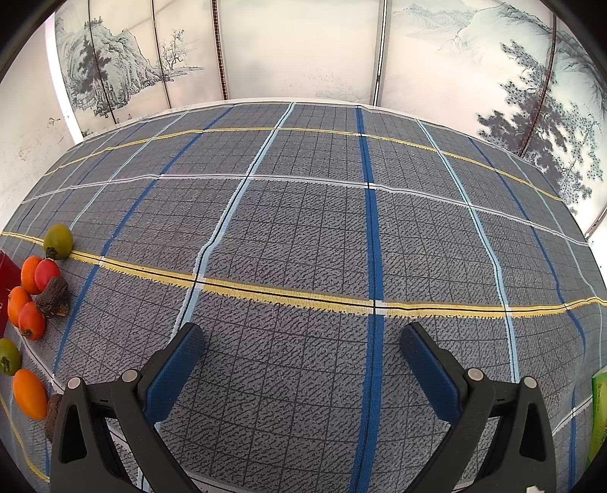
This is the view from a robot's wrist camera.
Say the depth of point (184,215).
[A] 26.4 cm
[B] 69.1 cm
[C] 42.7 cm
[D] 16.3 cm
[D]
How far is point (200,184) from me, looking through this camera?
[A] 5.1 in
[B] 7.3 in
[B]
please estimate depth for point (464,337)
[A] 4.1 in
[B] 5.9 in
[A]
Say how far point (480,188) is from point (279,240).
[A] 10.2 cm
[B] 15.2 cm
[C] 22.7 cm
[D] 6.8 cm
[C]
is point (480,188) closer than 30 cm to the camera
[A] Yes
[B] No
[A]
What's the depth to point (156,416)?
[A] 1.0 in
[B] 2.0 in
[B]
